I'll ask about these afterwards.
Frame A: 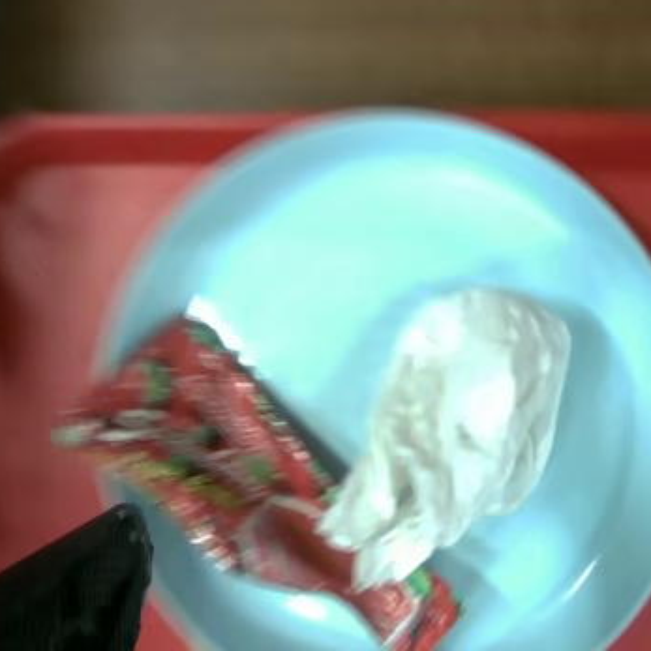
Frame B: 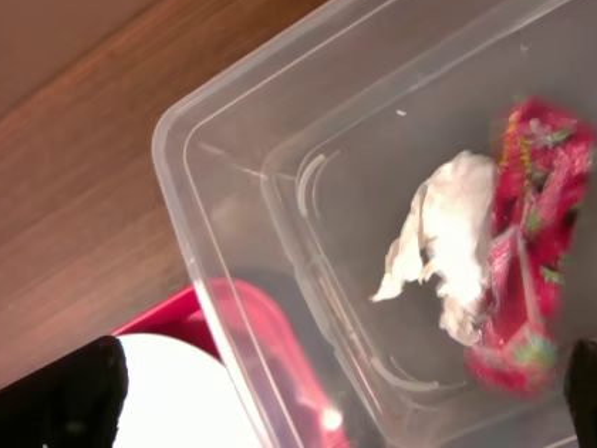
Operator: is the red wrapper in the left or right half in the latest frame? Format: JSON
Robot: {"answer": "right"}
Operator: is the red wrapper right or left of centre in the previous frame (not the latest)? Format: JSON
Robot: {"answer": "left"}
